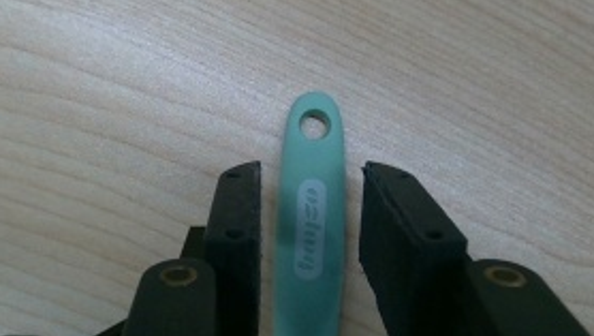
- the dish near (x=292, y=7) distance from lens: Not in view
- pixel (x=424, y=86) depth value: 127 mm
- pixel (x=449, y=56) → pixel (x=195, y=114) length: 70 mm
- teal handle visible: Yes
